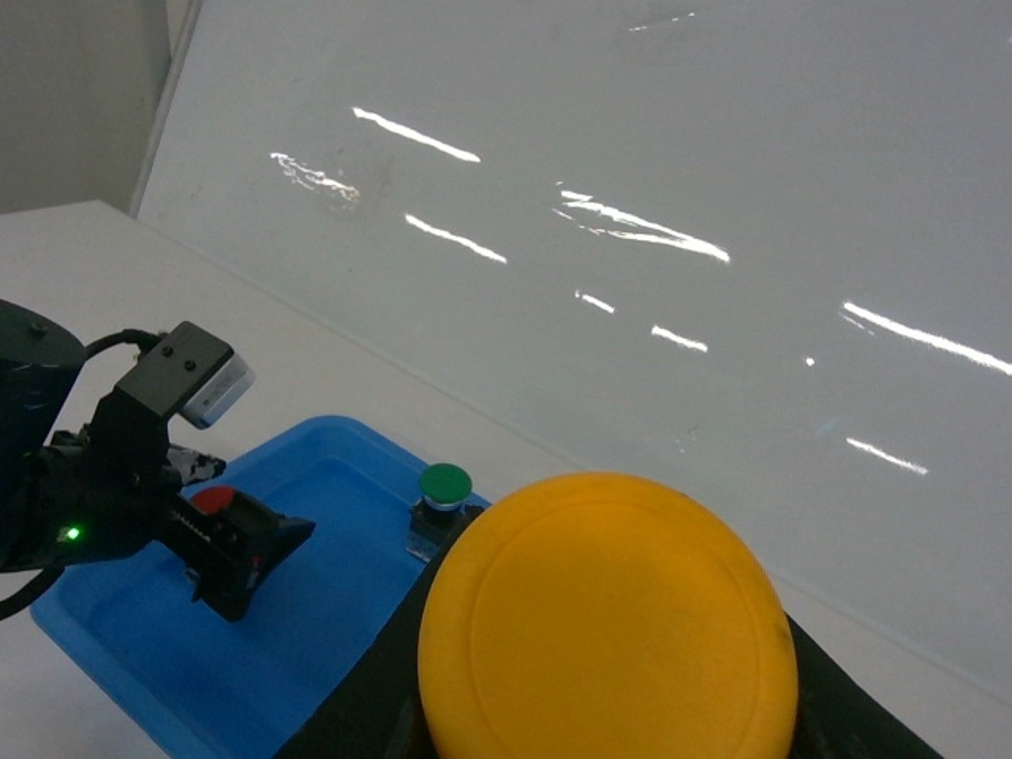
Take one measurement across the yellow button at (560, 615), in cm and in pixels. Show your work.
Actual size ≈ 3.9 cm
Endpoints: (424, 615), (783, 615)
Apparent size = 783 − 424 = 359 px
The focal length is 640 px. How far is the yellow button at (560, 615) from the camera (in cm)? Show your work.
Depth = focal length × actual size / apparent size = 640 × 3.9 / 359 = 7.0 cm
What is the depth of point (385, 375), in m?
0.68
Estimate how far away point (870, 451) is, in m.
0.54
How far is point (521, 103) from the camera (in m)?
0.63
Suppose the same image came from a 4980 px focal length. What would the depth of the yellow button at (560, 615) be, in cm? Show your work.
Depth = focal length × actual size / apparent size = 4980 × 3.9 / 359 = 54.1 cm
